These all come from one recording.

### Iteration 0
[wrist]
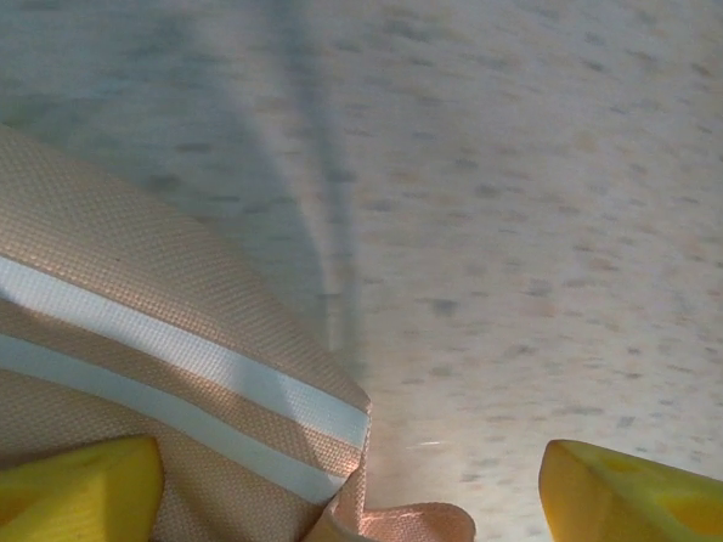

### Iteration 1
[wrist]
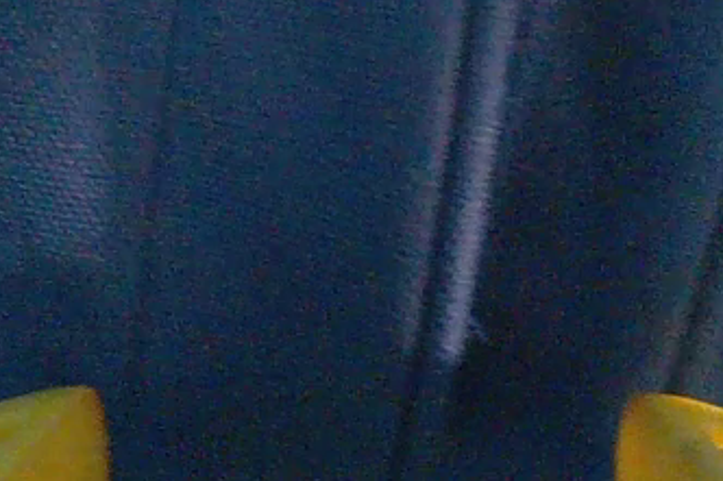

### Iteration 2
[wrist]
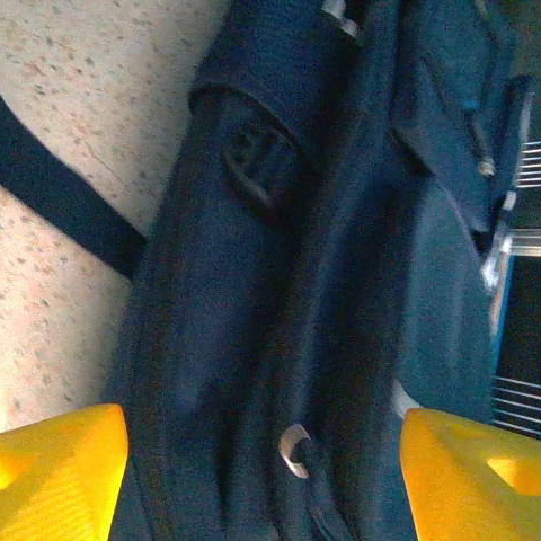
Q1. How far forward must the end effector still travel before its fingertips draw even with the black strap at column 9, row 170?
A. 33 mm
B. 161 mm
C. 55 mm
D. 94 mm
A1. D.

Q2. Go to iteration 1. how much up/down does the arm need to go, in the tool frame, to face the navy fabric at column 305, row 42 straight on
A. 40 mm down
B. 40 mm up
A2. B.

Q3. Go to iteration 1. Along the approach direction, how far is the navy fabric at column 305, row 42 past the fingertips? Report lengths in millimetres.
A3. 18 mm

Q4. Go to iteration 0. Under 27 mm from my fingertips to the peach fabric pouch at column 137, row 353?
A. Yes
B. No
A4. B.

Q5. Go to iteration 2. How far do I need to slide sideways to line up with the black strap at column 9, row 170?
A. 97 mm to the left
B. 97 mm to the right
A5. A.

